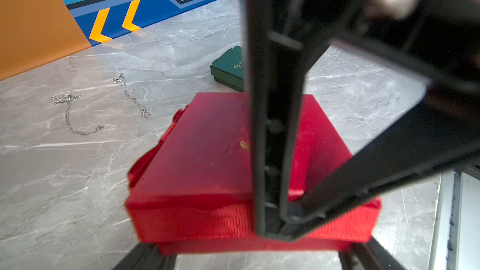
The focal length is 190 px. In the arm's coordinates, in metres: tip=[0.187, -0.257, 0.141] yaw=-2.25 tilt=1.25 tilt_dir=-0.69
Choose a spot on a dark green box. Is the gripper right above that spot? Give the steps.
Dark green box: at (228, 66)
Spot straight below the gripper: (255, 265)
Gap right in the image ≈ -0.054 m
Gap up in the image ≈ 0.271 m
Image right, in the arm's axes = (cos(yaw), sin(yaw)) = (cos(-2.25), sin(-2.25)) = (-0.628, -0.778)
Image up, in the arm's axes = (-sin(yaw), cos(yaw)) = (0.778, -0.628)
Move = gap right × image right + gap up × image up = -0.054 × (-0.628, -0.778) + 0.271 × (0.778, -0.628) = (0.245, -0.128) m
Target = tip + move = (0.187, -0.257) + (0.245, -0.128) = (0.432, -0.385) m
Distance to move = √(0.245² + (-0.128)²) = 0.276 m
Lined up (within 0.02 m)? 0.276 ≥ 0.02, so no
